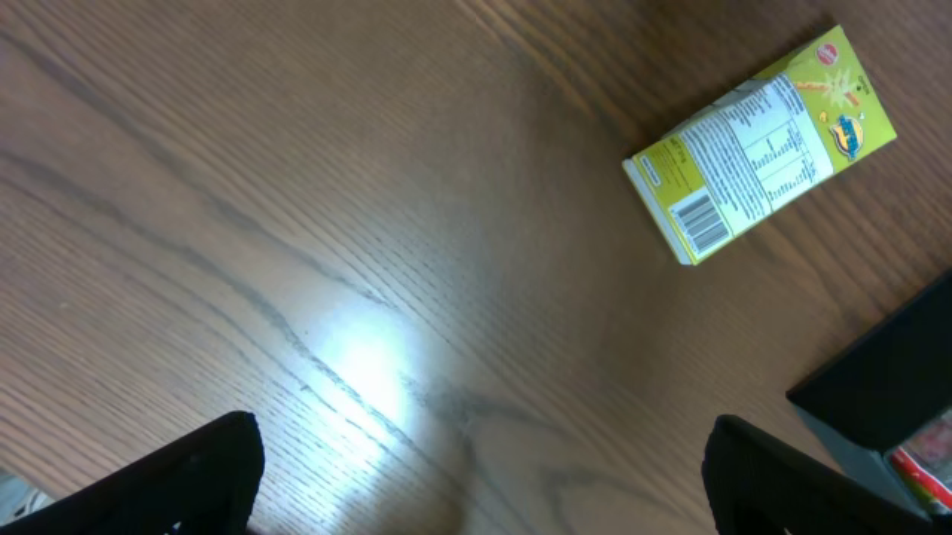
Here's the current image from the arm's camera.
1. What is the Euclidean distance from the gripper fingertips to the yellow packet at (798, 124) in mm?
Measured at the fingertips, my distance to the yellow packet is 298 mm.
